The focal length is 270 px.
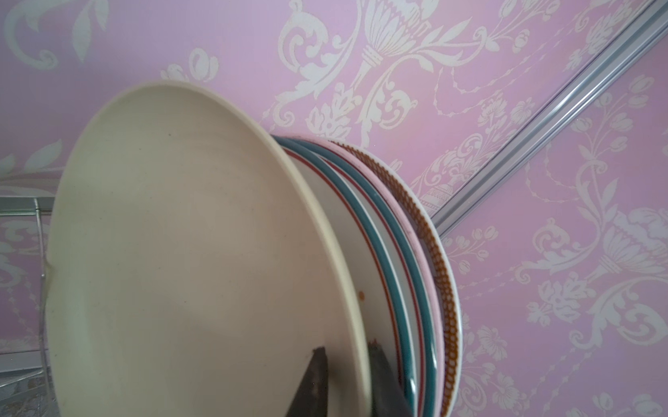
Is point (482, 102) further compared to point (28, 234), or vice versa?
point (482, 102)

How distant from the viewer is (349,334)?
74mm

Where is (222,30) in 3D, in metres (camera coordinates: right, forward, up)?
(-0.087, 0.216, 0.131)

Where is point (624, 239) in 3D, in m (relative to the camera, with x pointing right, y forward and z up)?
(0.394, 0.349, -0.040)

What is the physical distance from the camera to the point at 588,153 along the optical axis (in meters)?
0.391

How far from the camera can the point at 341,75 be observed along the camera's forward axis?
0.272 m

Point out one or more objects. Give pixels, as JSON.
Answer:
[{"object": "beige plate", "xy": [192, 263]}]

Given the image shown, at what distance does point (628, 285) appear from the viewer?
0.339 metres

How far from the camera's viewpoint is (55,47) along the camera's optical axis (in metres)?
0.192

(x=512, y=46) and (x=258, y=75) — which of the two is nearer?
(x=258, y=75)

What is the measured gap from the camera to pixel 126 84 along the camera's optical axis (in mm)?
219

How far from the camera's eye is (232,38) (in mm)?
221

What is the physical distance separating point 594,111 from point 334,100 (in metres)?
0.411

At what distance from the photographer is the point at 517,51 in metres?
0.327

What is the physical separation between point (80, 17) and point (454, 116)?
37.9 centimetres

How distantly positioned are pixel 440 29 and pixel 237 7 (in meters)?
0.198

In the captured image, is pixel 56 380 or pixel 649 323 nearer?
pixel 56 380

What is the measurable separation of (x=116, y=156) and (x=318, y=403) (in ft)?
0.448
